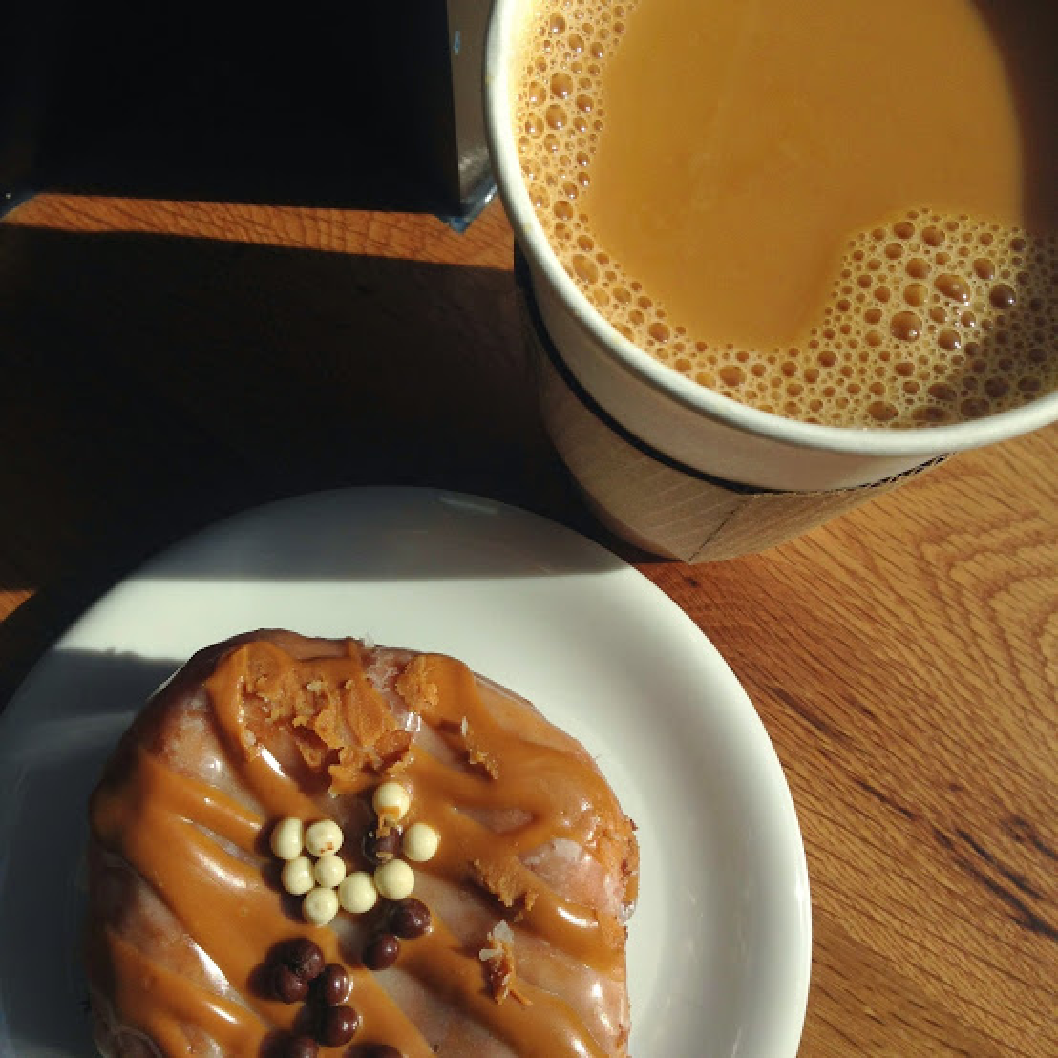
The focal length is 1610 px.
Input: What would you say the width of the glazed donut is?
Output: ~3.5 inches
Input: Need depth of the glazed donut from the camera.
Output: ~10.7 inches
